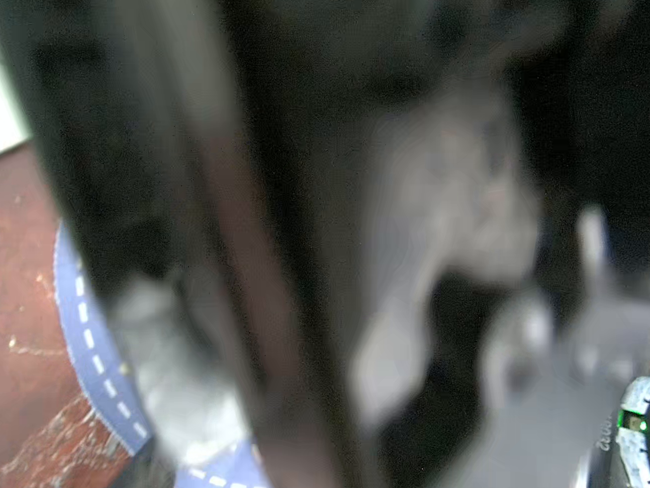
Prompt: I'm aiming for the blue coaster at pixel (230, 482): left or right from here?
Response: left

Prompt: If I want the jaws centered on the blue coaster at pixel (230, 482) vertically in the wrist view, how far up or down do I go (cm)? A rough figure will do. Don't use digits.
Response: three centimetres down

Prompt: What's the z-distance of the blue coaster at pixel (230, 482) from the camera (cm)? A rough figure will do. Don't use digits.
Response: twelve centimetres

